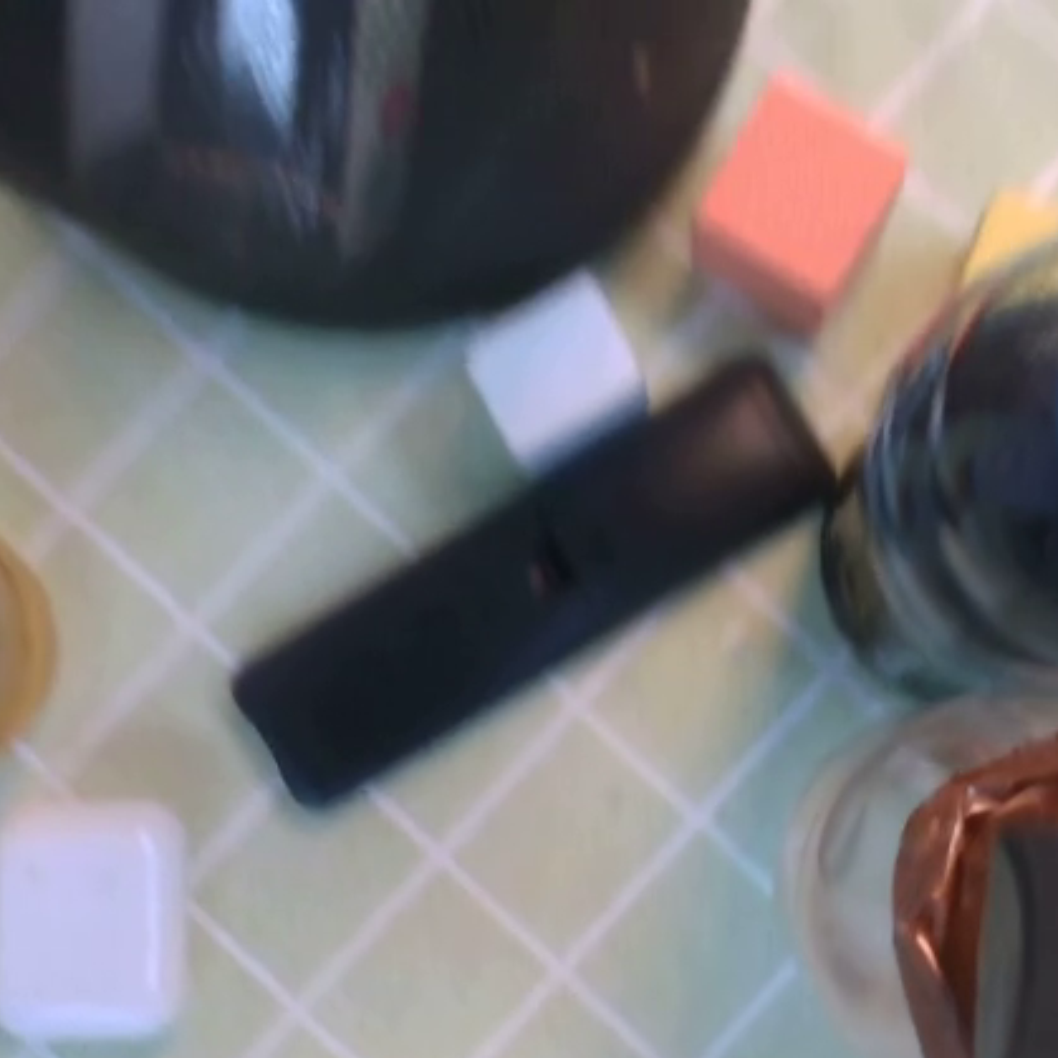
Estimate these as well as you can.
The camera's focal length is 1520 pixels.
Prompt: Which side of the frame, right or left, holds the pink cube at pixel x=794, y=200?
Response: right

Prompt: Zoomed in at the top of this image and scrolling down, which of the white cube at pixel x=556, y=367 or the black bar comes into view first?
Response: the white cube

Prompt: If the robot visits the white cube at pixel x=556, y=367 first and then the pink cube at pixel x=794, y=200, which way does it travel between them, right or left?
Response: right

